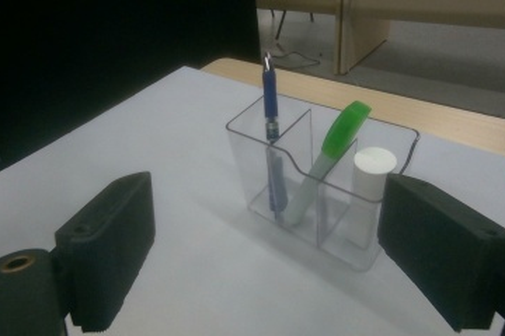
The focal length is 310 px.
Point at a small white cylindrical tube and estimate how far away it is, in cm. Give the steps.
Location: (375, 160)
Edges: (350, 239), (379, 147)
Span in pixels = sqrt((379 - 350)^2 + (239 - 147)^2) = 96 px
Real span: about 6.9 cm
Distance from the camera = focal length * real span / span in pixels = 310 * 6.9 / 96 = 22.3 cm
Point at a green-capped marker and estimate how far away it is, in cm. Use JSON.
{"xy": [348, 122], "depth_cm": 21.1}
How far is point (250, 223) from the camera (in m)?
0.298
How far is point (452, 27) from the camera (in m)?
2.038
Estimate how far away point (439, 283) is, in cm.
6.8
